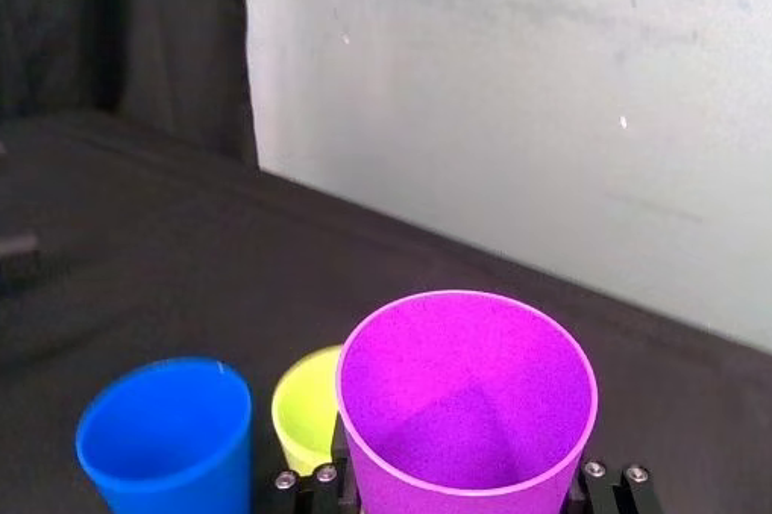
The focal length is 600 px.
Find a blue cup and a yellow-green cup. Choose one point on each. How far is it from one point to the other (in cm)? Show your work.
Blue cup: at (163, 438), depth ≈ 26.6 cm
Yellow-green cup: at (305, 399), depth ≈ 26.0 cm
Offset across the image ≈ 6.8 cm
Depth offset = 26.6 - 26.0 = 0.6 cm
Distance = √(offset across the image² + depth offset²) = √(6.8² + 0.6²) = 6.8 cm
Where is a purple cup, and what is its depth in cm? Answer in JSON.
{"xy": [466, 393], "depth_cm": 17.3}
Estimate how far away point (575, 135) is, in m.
0.690
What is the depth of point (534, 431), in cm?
16.5
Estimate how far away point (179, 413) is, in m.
0.266
